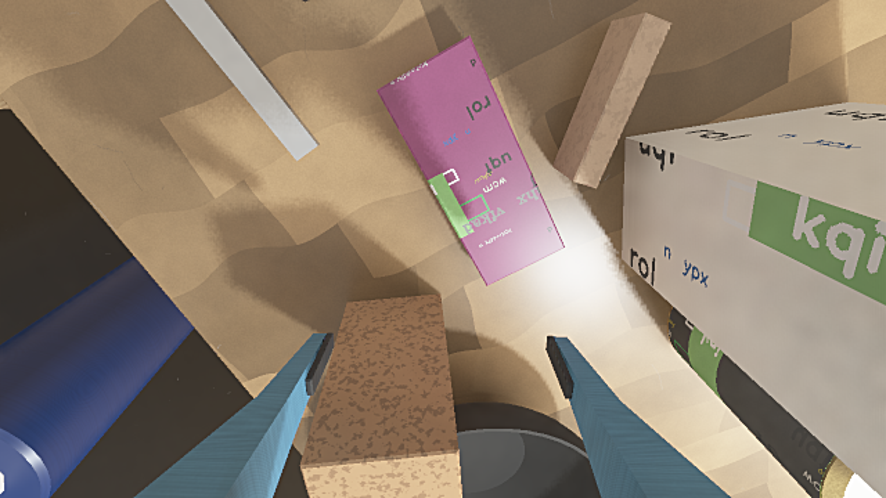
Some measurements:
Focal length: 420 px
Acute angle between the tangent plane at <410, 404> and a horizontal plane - 90 deg
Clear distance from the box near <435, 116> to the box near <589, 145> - 0.013 m
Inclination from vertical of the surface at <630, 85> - 90 deg
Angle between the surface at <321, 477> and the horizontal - 0 deg
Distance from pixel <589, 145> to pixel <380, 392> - 0.131 m
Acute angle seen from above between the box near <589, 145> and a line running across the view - 73 deg
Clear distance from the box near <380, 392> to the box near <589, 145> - 0.089 m
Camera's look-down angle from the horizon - 66 deg
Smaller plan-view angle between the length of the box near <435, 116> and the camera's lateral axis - 62 deg
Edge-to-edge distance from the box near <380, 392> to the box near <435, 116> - 0.026 m
